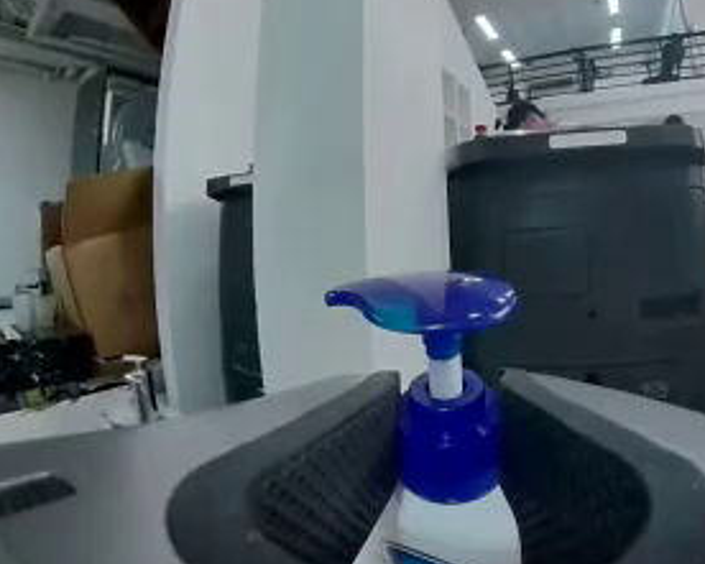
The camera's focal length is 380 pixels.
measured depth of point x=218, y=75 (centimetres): 124
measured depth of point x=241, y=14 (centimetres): 124
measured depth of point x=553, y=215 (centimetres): 59
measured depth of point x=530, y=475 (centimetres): 9
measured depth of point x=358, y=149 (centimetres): 44
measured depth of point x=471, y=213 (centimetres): 66
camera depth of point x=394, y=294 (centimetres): 11
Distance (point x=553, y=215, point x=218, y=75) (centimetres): 122
